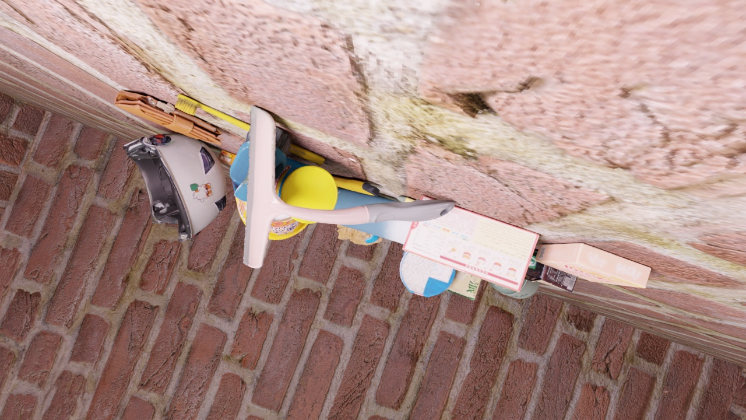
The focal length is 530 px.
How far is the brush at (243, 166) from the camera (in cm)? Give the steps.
Edges: (280, 128), (240, 199)
Physical span parallel to the image plane ≈ 9.7 cm
Apparent span = sqrt((280 - 240)^2 + (199 - 128)^2) = 81 px
Depth = focal length * physical span / apparent span = 530 * 9.7 / 81 = 63.5 cm
